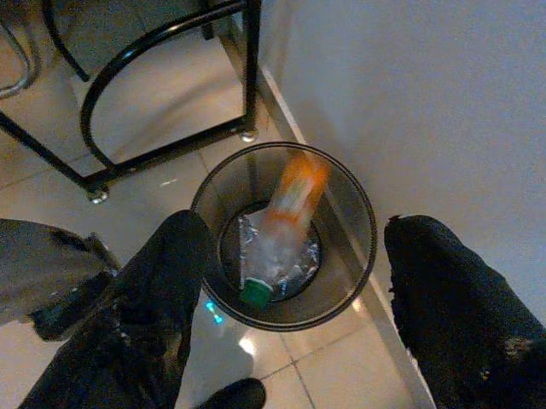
Operator: Is the bottle near column 285, row 227 less than 100 centimeters away from where the picture was taken?
Robot: yes
Operator: Is the point at column 185, row 143 more in the foreground than the point at column 91, row 240?
Robot: no
Operator: From this vantage point, how far off is the point at column 354, row 94? (in cm)
Robot: 46.9
Operator: How far away does the point at column 529, row 41 sit from the point where this was shot? (in cm)
Robot: 22.7
Operator: the point at column 444, row 89 or the point at column 212, row 354 nearer to camera
Robot: point at column 444, row 89
Operator: How far do you reckon the point at column 444, row 89 is from the bottle near column 285, row 227? (in cm)
Robot: 35.1
